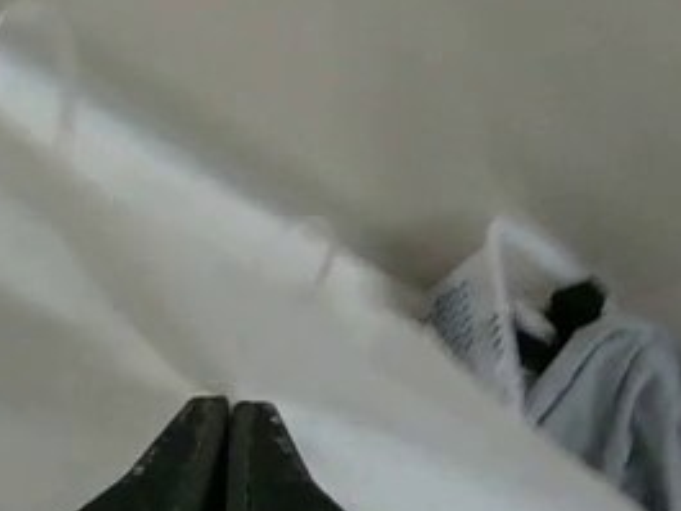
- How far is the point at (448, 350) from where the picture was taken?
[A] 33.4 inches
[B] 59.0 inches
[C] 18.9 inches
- [A]
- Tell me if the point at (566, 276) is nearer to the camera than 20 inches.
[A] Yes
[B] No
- [B]
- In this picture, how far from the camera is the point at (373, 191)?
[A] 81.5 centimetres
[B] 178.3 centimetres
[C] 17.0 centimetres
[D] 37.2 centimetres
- [A]
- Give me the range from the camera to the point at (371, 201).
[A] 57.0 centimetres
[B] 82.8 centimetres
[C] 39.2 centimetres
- [B]
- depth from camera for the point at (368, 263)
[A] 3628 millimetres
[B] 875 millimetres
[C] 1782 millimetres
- [B]
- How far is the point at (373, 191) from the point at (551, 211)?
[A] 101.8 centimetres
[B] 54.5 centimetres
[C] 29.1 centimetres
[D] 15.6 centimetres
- [D]
